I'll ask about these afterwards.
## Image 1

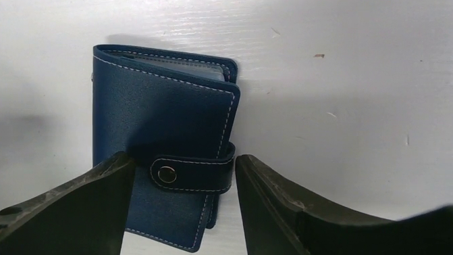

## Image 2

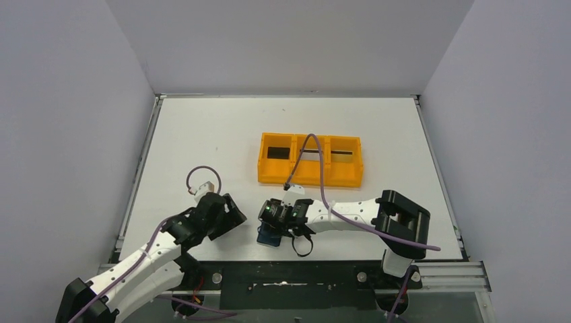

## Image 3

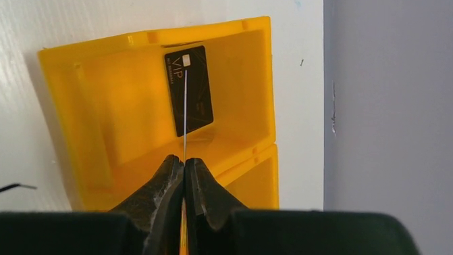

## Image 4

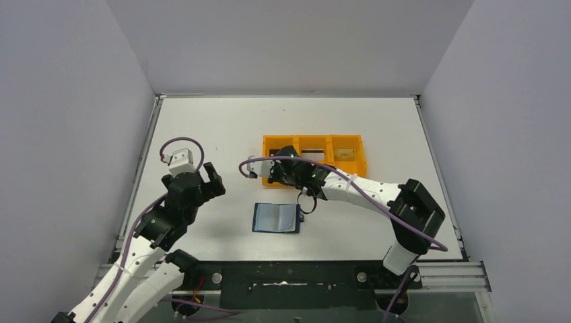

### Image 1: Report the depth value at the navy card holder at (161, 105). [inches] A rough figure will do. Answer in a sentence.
The depth is 5 inches.

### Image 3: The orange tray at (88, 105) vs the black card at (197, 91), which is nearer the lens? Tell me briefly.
Should be the orange tray.

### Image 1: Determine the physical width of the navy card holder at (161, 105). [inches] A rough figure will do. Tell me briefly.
Around 3 inches across.

